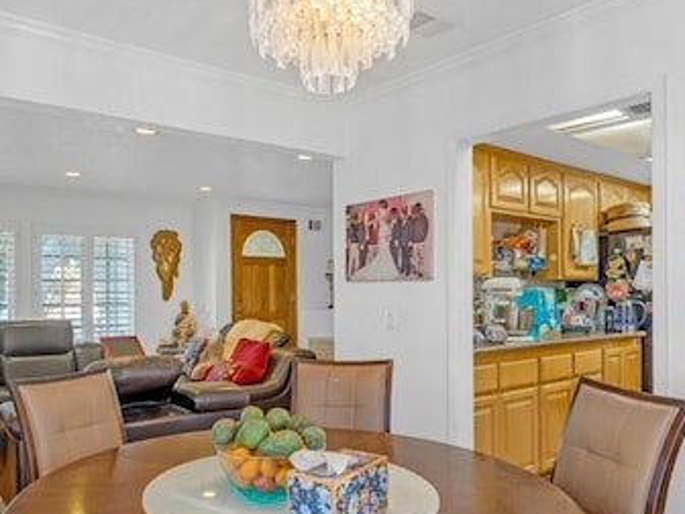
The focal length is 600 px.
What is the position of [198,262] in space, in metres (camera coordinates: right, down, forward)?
(-1.96, 0.08, 7.93)

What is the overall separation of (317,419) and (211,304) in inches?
212

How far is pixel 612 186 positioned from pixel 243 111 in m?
3.41

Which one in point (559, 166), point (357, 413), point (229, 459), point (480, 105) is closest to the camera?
point (229, 459)

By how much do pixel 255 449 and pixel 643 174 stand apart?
16.0ft

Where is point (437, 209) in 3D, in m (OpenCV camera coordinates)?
(0.48, -0.24, 3.31)

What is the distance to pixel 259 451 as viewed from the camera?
4.68ft

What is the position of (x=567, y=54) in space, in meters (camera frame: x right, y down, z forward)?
(0.96, -0.87, 2.85)

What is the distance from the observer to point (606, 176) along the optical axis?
5.23m

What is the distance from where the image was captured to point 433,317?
3.31 m

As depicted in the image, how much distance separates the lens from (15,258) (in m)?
6.48

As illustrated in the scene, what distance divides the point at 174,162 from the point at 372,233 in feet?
8.33

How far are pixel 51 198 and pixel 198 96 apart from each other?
14.9ft

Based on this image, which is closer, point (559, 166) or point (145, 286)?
point (559, 166)

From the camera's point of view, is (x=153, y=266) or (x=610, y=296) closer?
(x=610, y=296)

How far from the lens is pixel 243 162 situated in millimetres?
5459

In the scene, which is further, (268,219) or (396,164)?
(268,219)

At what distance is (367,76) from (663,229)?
168 centimetres

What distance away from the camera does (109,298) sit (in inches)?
285

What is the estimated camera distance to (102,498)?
1416mm

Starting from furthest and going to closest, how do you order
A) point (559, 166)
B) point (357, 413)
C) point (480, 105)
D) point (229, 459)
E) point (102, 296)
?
point (102, 296) > point (559, 166) > point (480, 105) > point (357, 413) > point (229, 459)

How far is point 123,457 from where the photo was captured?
5.85 ft

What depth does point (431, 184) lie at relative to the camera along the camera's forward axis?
132 inches
